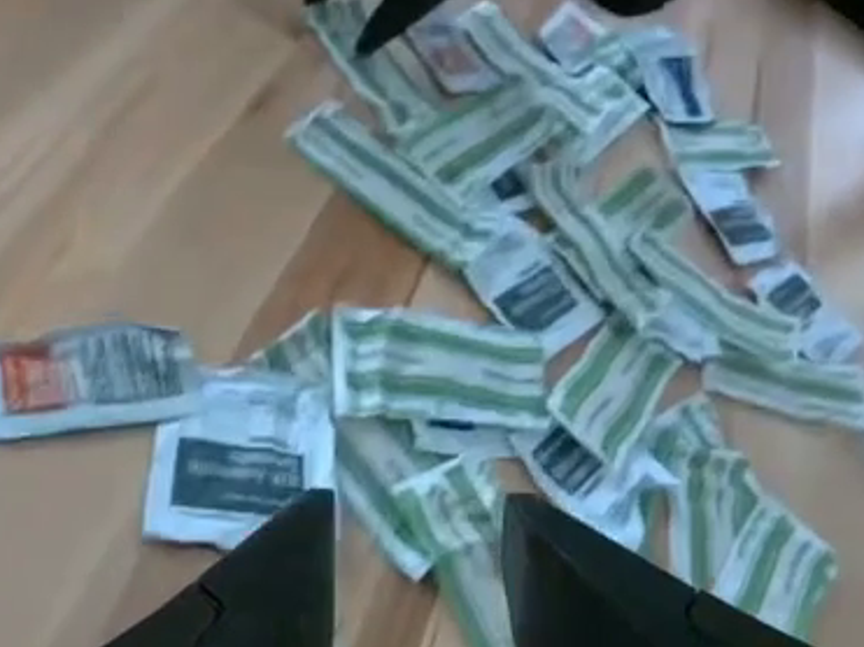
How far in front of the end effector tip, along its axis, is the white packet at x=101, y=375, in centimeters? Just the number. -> 10.6
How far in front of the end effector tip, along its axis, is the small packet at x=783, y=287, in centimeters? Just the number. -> 26.6
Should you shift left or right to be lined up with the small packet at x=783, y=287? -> right
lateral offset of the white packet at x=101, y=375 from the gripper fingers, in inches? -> left: 3.2
